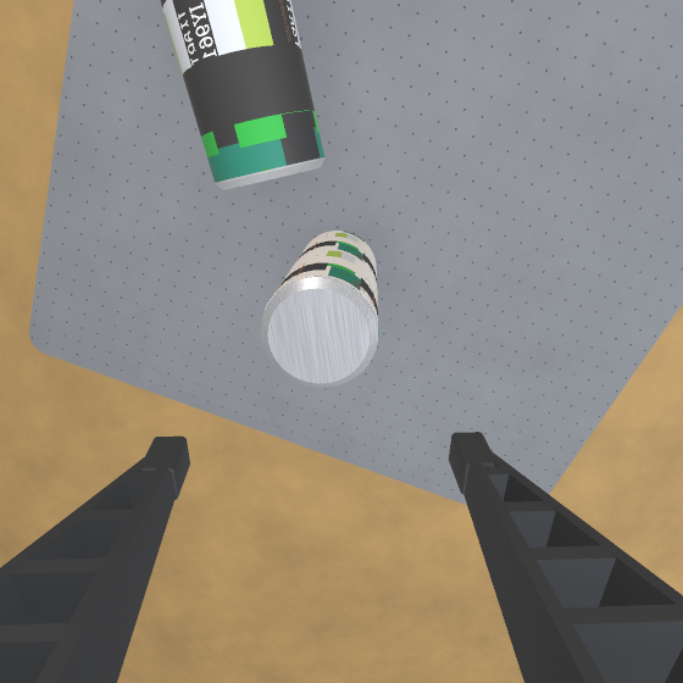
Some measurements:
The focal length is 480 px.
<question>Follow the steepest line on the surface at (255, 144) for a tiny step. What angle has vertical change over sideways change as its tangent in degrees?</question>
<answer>about 5 degrees</answer>
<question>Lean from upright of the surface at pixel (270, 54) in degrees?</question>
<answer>about 53 degrees</answer>
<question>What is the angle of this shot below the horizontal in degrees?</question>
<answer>about 68 degrees</answer>
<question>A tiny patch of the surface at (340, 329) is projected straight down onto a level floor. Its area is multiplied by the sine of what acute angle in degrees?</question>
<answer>about 90 degrees</answer>
